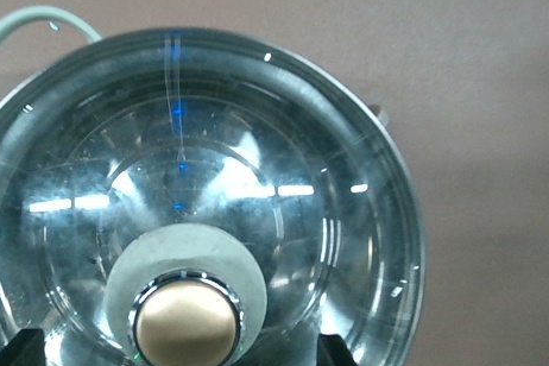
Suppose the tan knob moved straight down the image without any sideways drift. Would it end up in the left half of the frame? yes
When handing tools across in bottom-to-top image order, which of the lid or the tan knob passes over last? the lid
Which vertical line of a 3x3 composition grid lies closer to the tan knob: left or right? left
